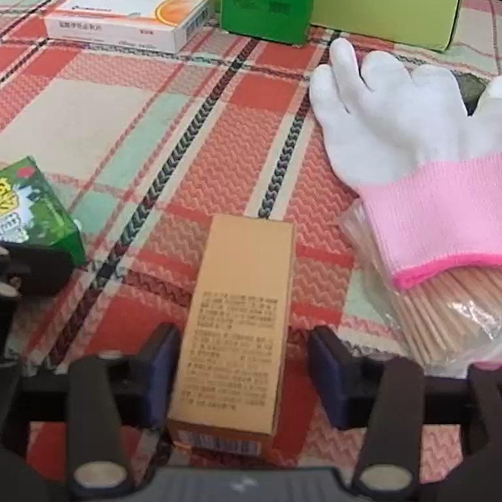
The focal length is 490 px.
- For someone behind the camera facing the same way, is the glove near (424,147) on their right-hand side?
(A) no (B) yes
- (B) yes
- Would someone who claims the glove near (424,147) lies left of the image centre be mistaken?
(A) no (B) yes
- (B) yes
